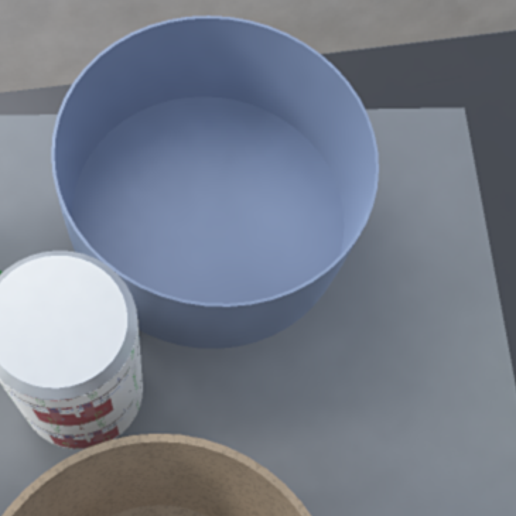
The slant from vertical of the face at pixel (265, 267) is 90°.
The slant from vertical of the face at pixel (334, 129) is 1°.
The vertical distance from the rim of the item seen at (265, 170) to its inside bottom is 71 mm.
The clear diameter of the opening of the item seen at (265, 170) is 165 mm.
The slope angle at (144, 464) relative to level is 78°.
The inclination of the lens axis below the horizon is 66°.
